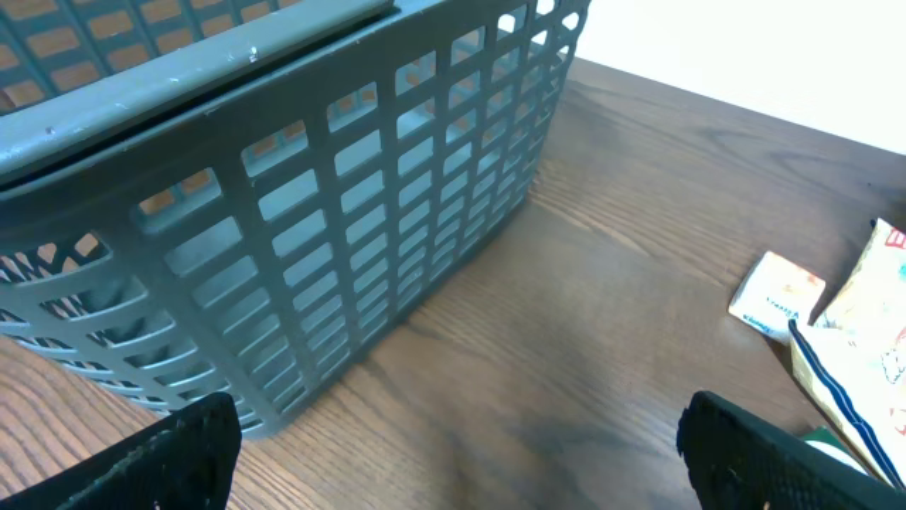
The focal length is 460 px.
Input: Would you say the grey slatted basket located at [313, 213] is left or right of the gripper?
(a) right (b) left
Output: (b)
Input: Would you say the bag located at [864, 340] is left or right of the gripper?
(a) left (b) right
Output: (b)
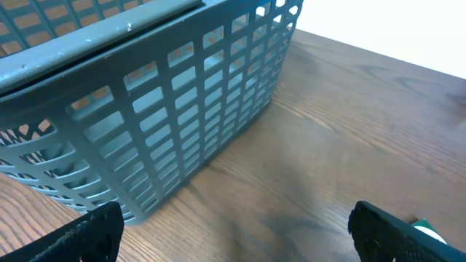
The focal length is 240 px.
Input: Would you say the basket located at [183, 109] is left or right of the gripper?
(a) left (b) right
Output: (a)
